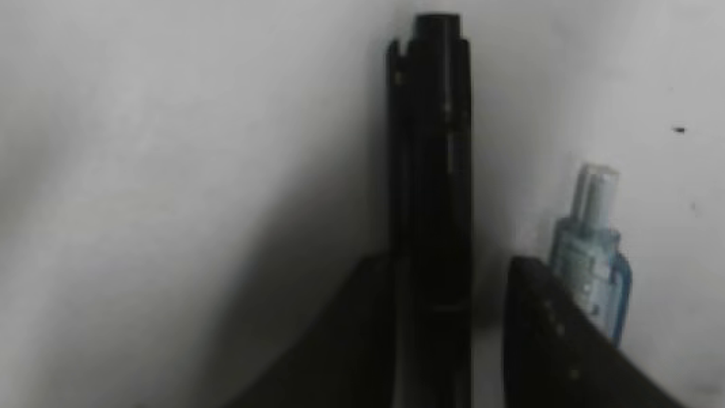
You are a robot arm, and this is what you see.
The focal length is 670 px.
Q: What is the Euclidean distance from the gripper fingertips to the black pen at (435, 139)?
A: about 3.5 centimetres
